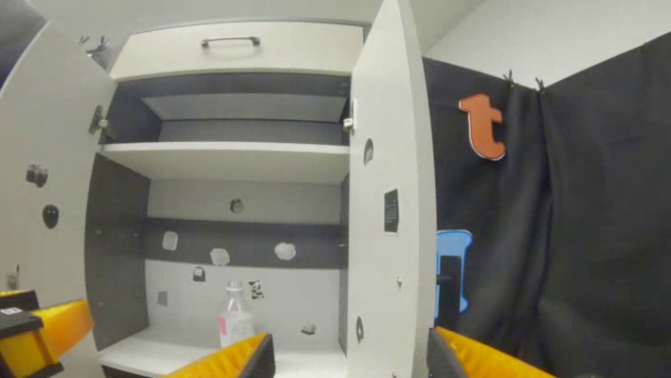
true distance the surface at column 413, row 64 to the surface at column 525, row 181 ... 92.8 centimetres
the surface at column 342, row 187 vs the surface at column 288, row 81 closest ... The surface at column 288, row 81
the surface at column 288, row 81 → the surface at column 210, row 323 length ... 74.7 centimetres
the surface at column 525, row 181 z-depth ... 94.3 centimetres
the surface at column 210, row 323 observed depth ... 72.8 centimetres
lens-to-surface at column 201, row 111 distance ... 73.6 centimetres
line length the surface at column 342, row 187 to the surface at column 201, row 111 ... 45.8 centimetres
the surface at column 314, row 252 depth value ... 82.4 centimetres
